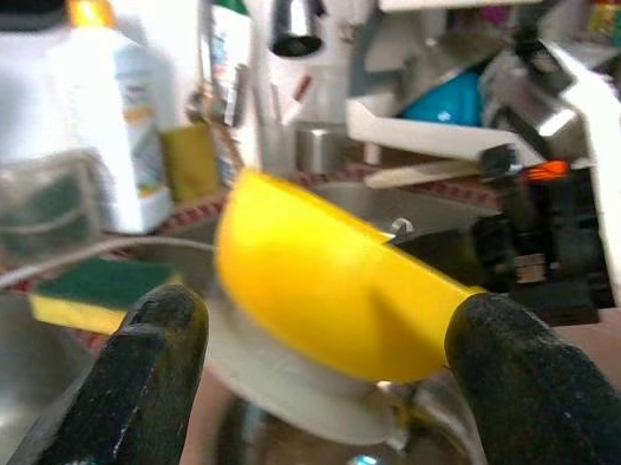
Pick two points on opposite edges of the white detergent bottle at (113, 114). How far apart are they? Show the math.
Physical size ≈ 8.4 cm
Edge pixels: (70, 125), (153, 106)
Size in pixels = √((153 - 70)² + (125 - 106)²) = 85 px
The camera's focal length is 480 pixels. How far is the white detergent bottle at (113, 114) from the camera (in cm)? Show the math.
Depth = focal length · physical size / size in pixels = 480 · 8.4 / 85 = 47.4 cm
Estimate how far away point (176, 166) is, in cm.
59.1
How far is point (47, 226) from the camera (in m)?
0.421
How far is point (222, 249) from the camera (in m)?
0.194
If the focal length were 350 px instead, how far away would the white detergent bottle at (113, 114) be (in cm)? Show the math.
Depth = focal length · physical size / size in pixels = 350 · 8.4 / 85 = 34.6 cm
